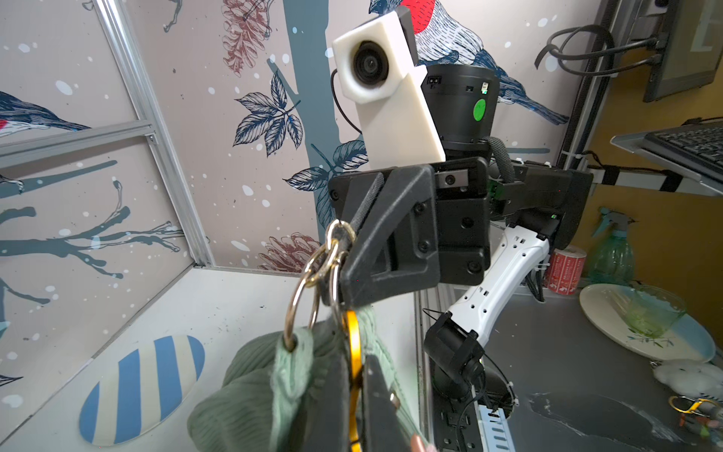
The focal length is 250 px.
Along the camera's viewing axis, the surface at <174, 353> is 55.9 centimetres out.
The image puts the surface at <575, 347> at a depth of 53.1 centimetres.
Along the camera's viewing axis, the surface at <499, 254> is 42.8 centimetres out.
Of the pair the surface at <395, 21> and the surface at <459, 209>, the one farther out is the surface at <459, 209>.
